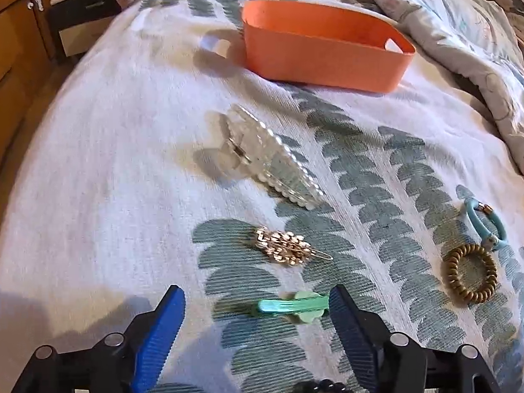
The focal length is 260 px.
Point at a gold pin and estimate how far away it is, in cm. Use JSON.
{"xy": [285, 246], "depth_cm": 16.8}
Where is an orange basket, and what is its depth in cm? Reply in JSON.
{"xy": [323, 57], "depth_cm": 21.8}
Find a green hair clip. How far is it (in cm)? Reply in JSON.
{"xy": [289, 306], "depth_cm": 14.6}
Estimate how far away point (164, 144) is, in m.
0.190
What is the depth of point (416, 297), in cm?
15.9
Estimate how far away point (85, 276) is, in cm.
13.7
